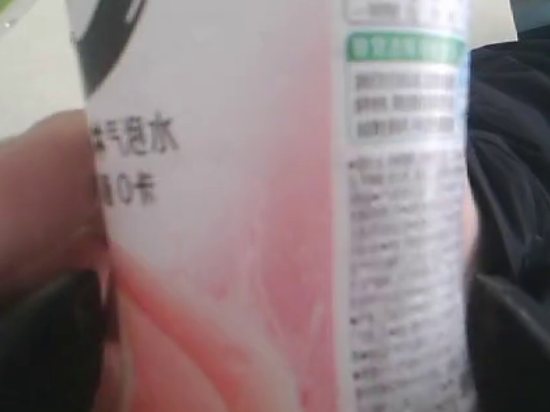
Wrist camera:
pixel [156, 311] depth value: 86 millimetres.
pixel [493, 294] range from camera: 110 millimetres.
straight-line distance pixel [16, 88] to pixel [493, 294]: 173 millimetres.
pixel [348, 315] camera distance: 81 millimetres.
